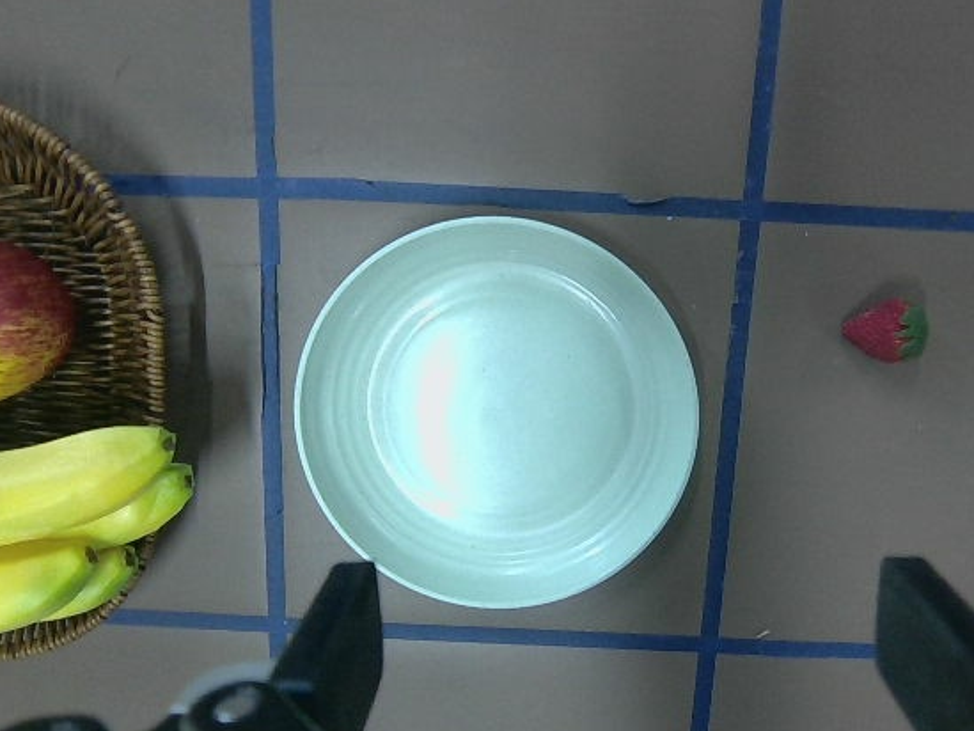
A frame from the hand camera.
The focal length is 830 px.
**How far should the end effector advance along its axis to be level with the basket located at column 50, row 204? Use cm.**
Something like 25 centimetres.

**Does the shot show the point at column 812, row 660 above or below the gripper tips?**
In the shot, the point at column 812, row 660 is below the gripper tips.

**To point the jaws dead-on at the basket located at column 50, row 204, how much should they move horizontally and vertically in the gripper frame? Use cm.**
Move 27 centimetres left and 7 centimetres up.

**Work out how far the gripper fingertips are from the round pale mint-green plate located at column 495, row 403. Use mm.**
270 millimetres away.

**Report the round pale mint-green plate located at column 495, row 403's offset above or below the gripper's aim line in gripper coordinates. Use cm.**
You'd move 3 centimetres down.

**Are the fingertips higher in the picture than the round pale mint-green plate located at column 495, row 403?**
No.

